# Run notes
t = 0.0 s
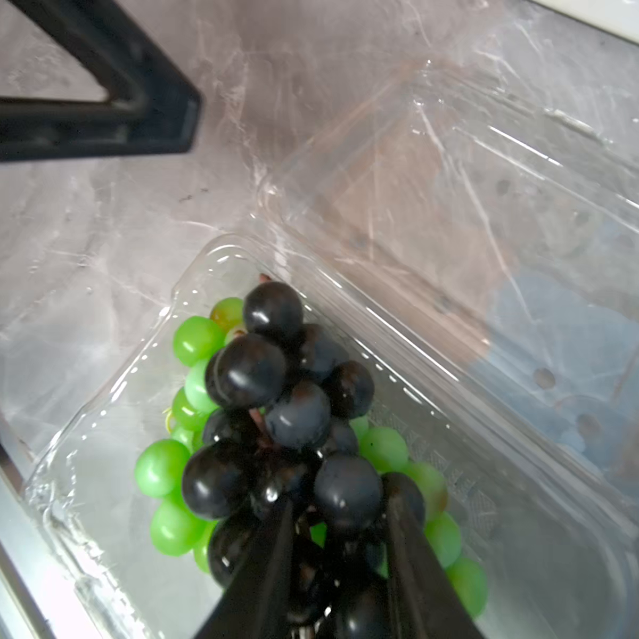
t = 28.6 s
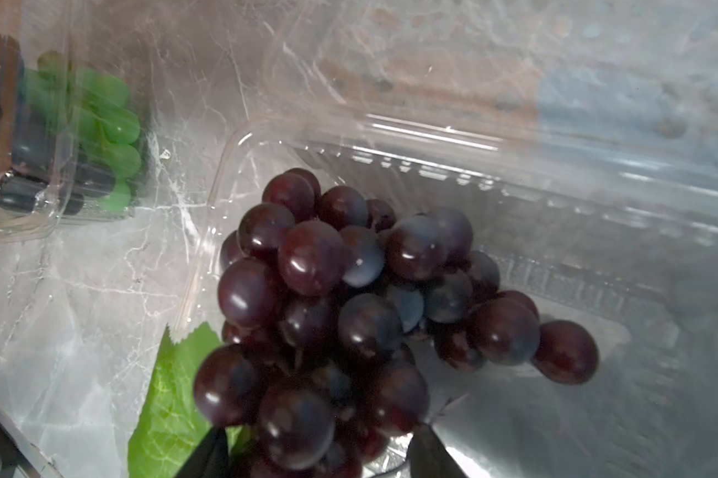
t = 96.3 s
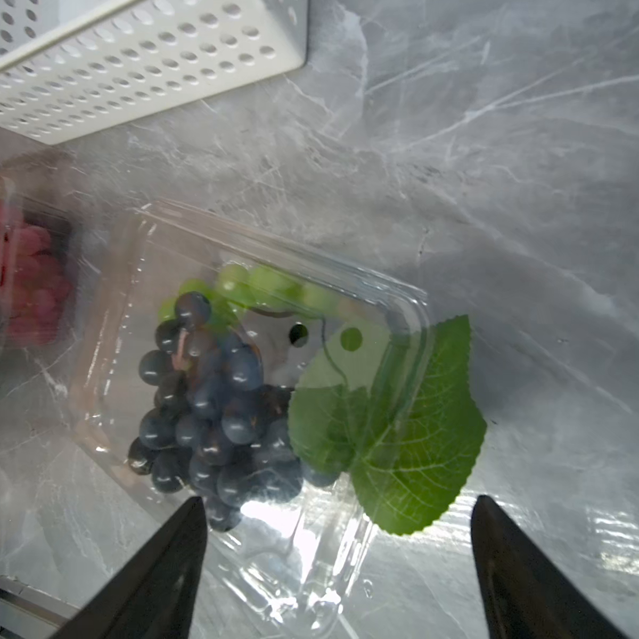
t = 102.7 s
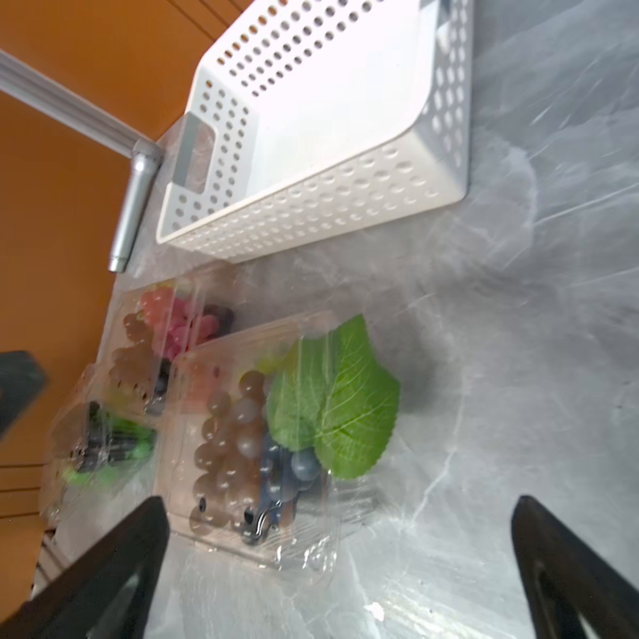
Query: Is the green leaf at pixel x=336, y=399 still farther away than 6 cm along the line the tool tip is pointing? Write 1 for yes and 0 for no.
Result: 1
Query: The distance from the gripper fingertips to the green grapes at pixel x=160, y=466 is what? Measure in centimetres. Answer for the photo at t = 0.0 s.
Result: Looks like 9 cm.
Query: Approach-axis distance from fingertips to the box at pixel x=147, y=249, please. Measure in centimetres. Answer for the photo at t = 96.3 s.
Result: It's 21 cm.
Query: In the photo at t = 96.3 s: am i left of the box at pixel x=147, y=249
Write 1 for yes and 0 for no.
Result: 0
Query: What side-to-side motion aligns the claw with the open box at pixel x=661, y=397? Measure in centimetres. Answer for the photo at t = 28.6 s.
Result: Roughly 11 cm to the right for the open box at pixel x=661, y=397.
